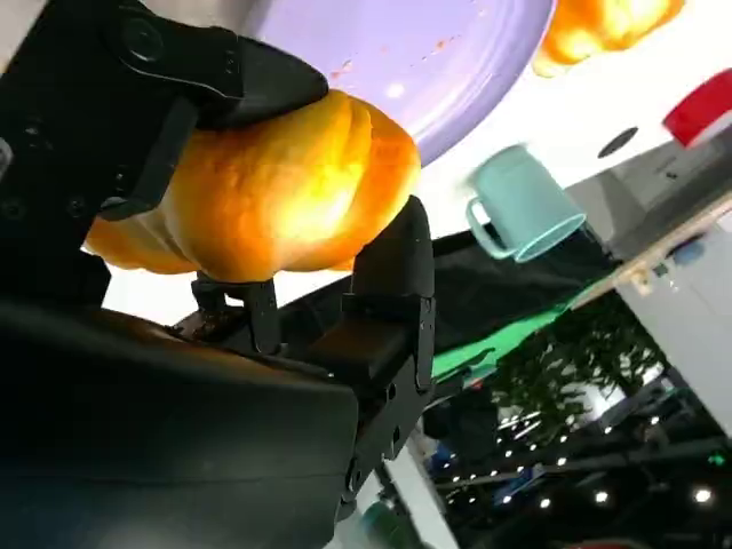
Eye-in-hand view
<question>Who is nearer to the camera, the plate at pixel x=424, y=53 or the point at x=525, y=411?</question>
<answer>The plate at pixel x=424, y=53 is closer to the camera.</answer>
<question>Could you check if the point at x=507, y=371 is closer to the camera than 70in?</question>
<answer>no</answer>
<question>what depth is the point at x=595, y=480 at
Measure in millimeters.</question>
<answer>4848mm or so.</answer>
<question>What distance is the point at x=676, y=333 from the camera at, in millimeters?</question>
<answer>Somewhere near 2106mm.</answer>
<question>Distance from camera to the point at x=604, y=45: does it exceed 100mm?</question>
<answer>yes</answer>
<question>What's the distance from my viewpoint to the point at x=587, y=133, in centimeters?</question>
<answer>That's 50.8cm.</answer>
